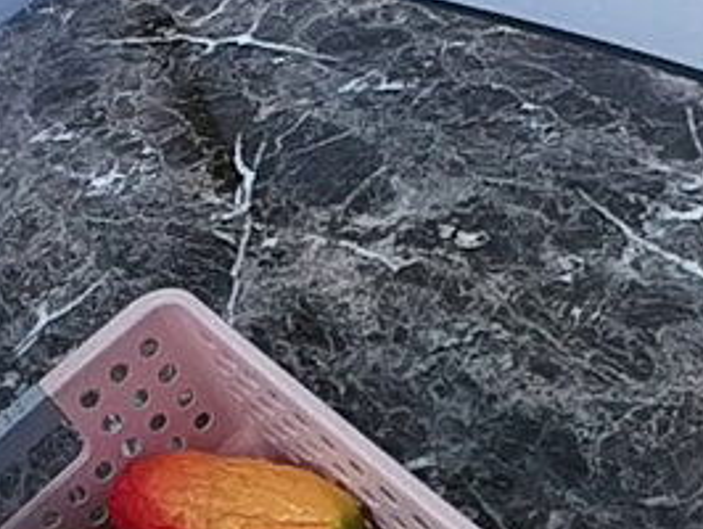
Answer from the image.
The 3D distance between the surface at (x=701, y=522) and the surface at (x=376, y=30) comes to 0.42 metres.
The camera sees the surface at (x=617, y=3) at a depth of 0.54 metres.
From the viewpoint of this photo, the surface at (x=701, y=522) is 0.30 metres away.
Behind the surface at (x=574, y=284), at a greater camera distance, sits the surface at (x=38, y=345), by 0.08 metres.
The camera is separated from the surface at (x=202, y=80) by 0.64 metres.
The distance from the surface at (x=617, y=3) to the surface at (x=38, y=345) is 0.40 metres.
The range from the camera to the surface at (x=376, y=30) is 0.62 metres.
